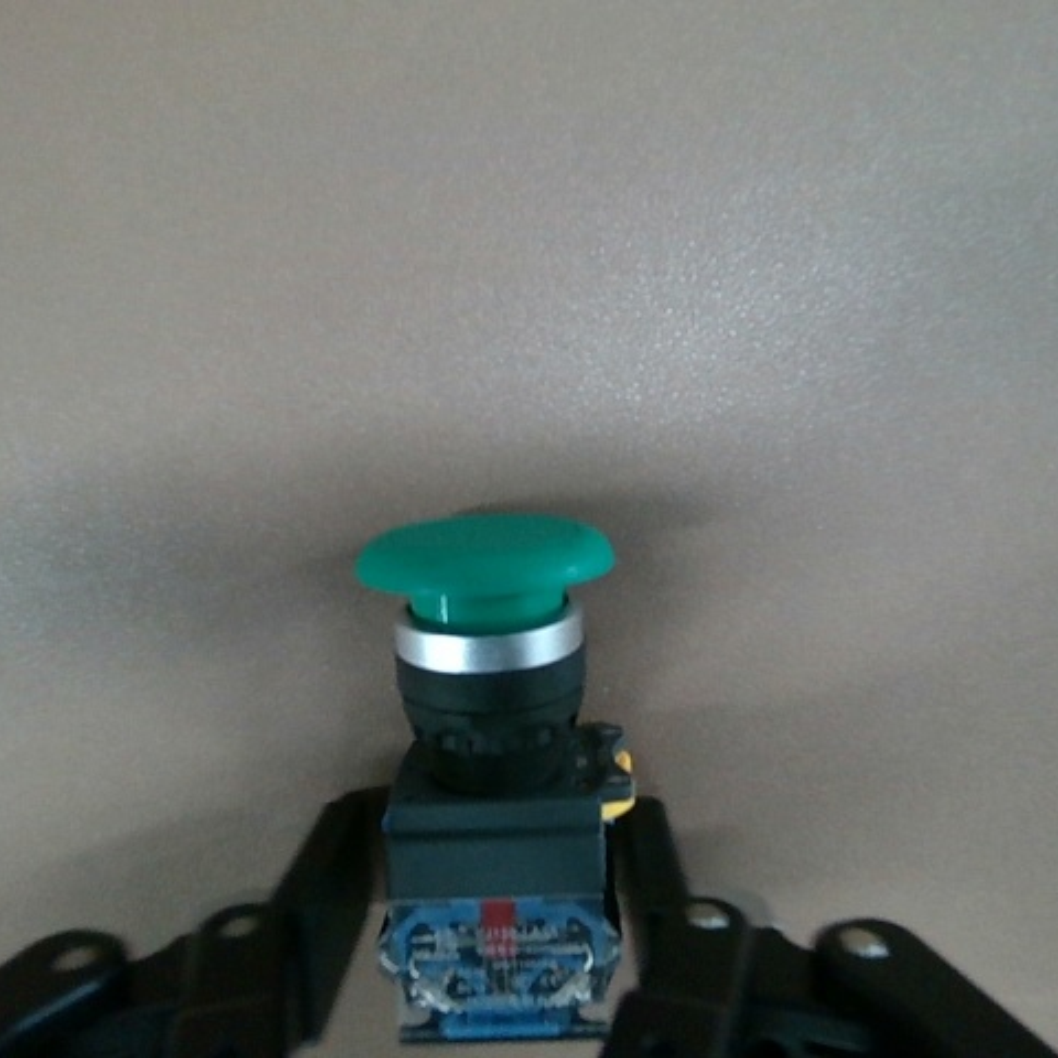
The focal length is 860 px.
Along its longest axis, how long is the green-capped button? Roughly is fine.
About 4cm

